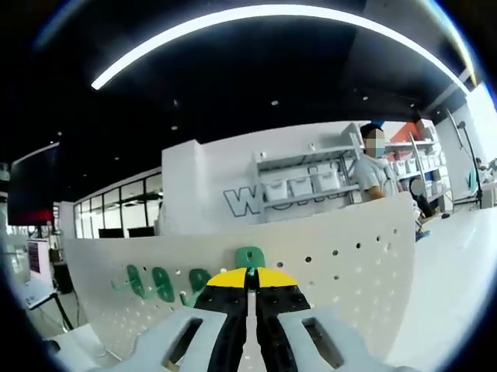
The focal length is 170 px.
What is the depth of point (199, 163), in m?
2.692
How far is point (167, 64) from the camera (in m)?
1.177
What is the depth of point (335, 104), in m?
2.182
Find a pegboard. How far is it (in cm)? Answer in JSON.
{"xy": [349, 270], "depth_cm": 12.5}
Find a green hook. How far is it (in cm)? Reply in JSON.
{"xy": [250, 256], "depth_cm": 13.4}
